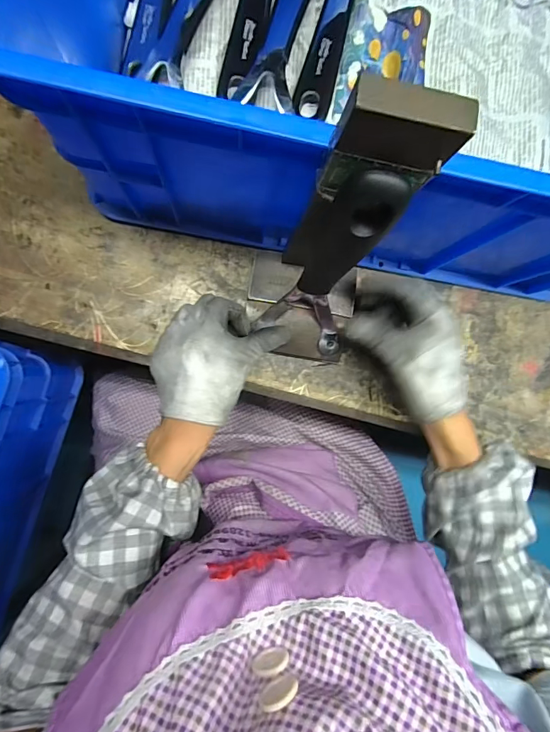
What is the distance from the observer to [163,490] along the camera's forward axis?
0.331 meters

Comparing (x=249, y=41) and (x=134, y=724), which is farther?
(x=249, y=41)

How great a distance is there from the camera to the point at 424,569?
283 mm

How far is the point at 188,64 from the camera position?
363mm

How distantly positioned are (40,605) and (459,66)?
59.3 cm

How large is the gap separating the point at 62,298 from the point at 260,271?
190 mm

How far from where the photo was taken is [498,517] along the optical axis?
348 mm

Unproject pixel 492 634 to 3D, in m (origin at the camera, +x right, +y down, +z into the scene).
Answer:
(0.181, 0.223, 0.352)

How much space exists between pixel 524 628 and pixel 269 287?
350 millimetres

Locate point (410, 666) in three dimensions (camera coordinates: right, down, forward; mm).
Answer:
(72, 159, 225)

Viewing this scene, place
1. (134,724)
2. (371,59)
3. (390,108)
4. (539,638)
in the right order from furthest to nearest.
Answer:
(371,59)
(539,638)
(134,724)
(390,108)

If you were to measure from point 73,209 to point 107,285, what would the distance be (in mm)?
80

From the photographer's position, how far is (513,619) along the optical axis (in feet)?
1.128

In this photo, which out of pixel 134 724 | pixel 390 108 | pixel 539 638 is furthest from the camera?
pixel 539 638

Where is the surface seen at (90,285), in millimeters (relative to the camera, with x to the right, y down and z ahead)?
(-176, -77, 394)

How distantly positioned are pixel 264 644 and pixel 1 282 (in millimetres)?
373

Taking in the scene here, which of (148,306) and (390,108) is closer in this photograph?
(390,108)

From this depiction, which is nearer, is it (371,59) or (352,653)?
(352,653)

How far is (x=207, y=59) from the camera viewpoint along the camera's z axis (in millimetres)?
365

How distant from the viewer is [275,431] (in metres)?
0.564

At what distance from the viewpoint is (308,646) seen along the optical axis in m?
0.231

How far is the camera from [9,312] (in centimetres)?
38.7

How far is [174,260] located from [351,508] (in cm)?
32.2
